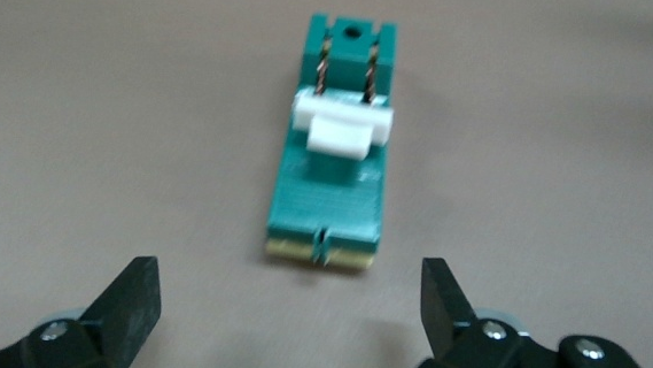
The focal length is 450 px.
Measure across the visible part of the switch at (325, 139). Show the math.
Actual size ≈ 4.3 cm
Edges: (287, 134), (388, 148)
Size in pixels = √((388 - 287)² + (148 - 134)²) = 102 px
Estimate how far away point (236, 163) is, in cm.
21.3
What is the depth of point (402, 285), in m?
0.181
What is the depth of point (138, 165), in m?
0.209
